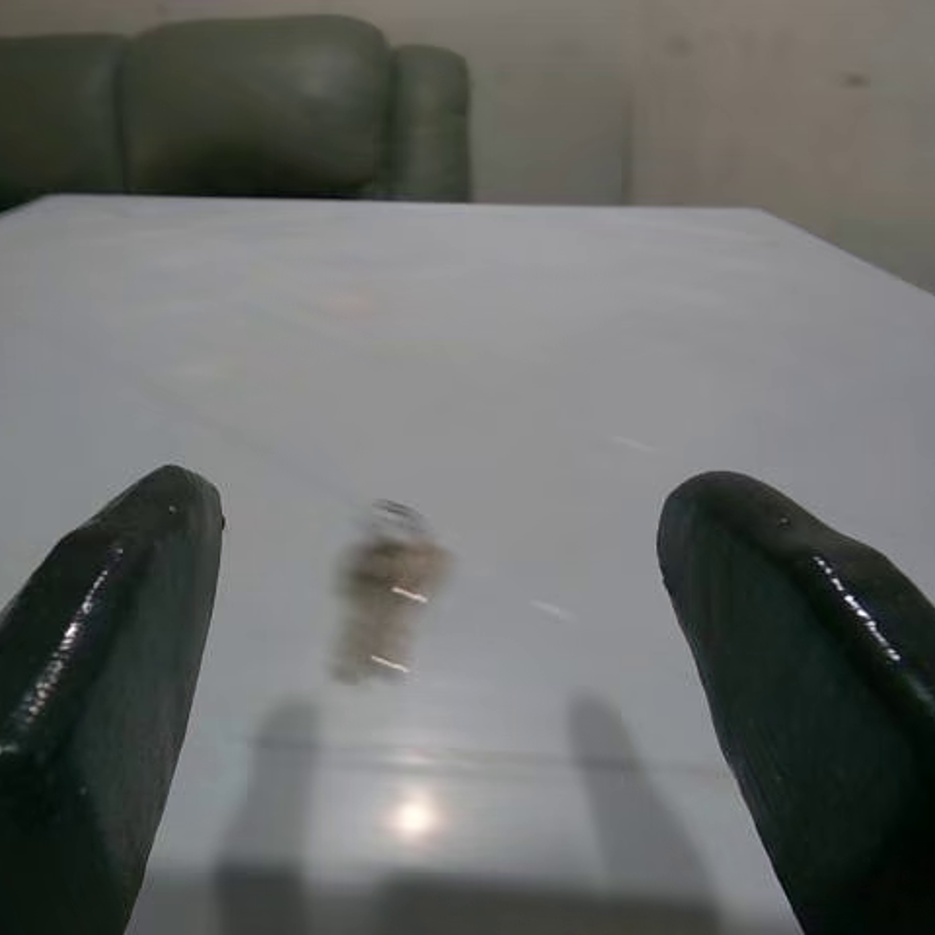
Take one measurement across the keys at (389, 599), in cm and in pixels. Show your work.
Actual span ≈ 2.9 cm
Edges: (339, 579), (419, 611)
Apparent span = √((419 − 339)² + (611 − 579)²) = 86 px
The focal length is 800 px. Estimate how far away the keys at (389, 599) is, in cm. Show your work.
Distance = focal length × actual span / apparent span = 800 × 2.9 / 86 = 27.0 cm
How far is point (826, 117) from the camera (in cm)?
88.3
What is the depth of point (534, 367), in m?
0.435
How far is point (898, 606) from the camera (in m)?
0.068
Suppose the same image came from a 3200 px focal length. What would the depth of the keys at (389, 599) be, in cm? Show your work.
Distance = focal length × actual span / apparent span = 3200 × 2.9 / 86 = 107.9 cm
